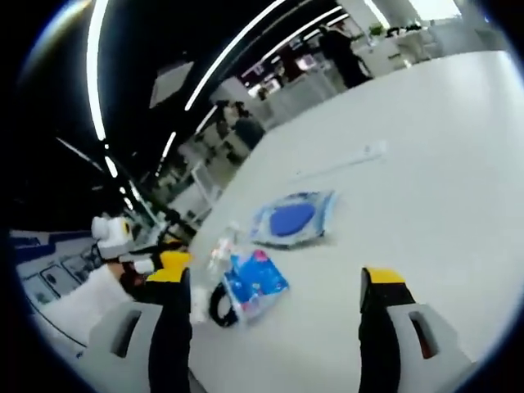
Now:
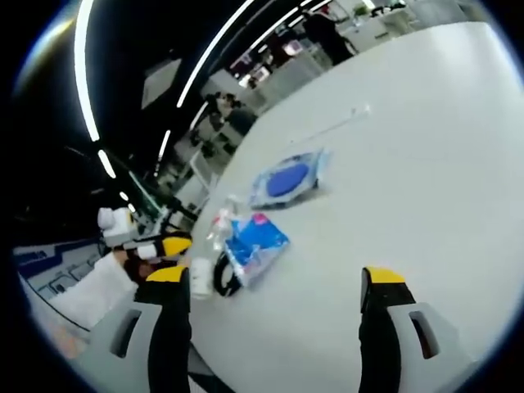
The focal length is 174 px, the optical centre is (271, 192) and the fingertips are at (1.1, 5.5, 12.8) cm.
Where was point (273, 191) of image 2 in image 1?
[277, 229]
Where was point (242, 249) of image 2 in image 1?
[241, 285]
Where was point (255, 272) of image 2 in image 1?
[254, 313]
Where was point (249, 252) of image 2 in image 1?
[248, 292]
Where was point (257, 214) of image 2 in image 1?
[258, 251]
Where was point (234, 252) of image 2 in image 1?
[232, 286]
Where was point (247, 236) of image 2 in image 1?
[247, 273]
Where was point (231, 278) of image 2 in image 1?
[228, 312]
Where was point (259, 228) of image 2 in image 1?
[260, 266]
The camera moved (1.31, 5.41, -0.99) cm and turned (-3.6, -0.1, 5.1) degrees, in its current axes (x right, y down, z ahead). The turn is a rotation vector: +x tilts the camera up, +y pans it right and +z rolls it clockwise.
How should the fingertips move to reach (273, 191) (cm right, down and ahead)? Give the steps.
In image 1: (277, 229)
Lens distortion: small
Without the rotation = (277, 229) rotated by (3.6, 0.1, -5.1) degrees = (280, 217)
Parallax in y = 217 - 191 = 26 px
Pixels from centre = 217 - 192 = 25 px
Depth = (focal length × move down - pixels from centre × move ahead) / parallax = (174 × 5.41 - 25 × (-0.99)) / 26 = (941.34 - (-24.75)) / 26 = 966.09 / 26 = 37.2 cm
Right of the camera = (x - centre x) × depth / focal length = (273 - 271) × 37.2 / 174 = 0.4 cm
Down from the camera = (y - centre y) × depth / focal length = (191 - 192) × 37.2 / 174 = -0.2 cm
From the fingertips = (right, down, depth) - fingertips = (0.4, -0.2, 37.2) - (1.1, 5.5, 12.8) = (-0.7, -5.7, 24.4) cm
Between the fingers? no
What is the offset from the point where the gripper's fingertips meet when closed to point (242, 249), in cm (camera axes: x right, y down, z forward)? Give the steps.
In image 1: (241, 285)
Lens distortion: too large to triangulate
Estimated depth ≈ 29.4 cm
Right of the camera ≈ -5.1 cm
Down from the camera ≈ 10.1 cm
From the fingertips = (right, down, depth) - fingertips = (-5.1, 10.1, 29.4) - (1.1, 5.5, 12.8) = (-6.2, 4.6, 16.6) cm
Between the fingers? no
